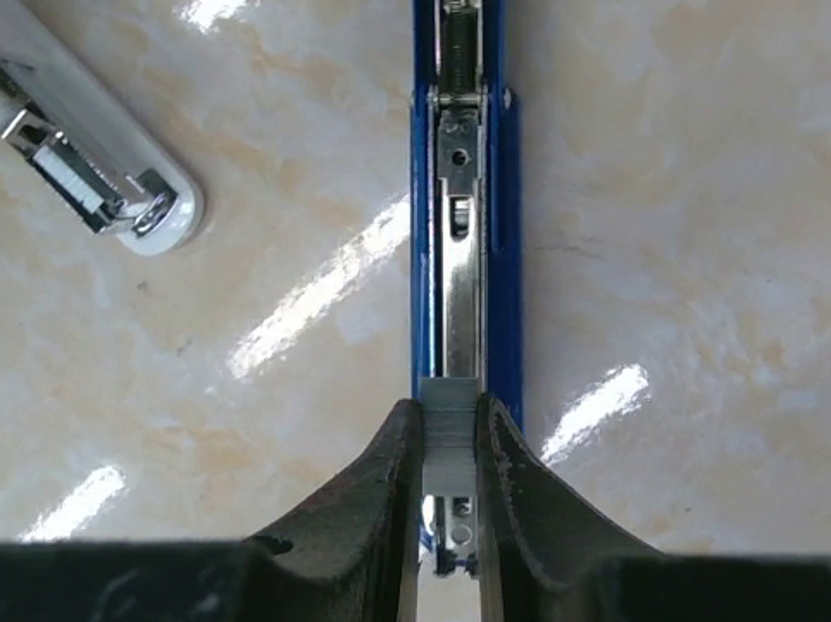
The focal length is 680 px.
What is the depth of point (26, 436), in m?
0.236
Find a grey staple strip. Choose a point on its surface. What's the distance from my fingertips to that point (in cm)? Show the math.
Where the fingertips would meet: pixel (453, 412), depth ≈ 14.9 cm
Grey staple strip: pixel (449, 400), depth ≈ 14.4 cm
Forward = object depth - fingertip depth = 14.4 - 14.9 = -0.5 cm
Right of the fingertips ≈ -0.1 cm
Down from the fingertips ≈ -0.3 cm
Distance = √(forward² + right² + down²) = √((-0.5)² + (-0.1)² + (-0.3)²) = 0.6 cm
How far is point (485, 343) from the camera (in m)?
0.191
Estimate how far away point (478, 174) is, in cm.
18.2
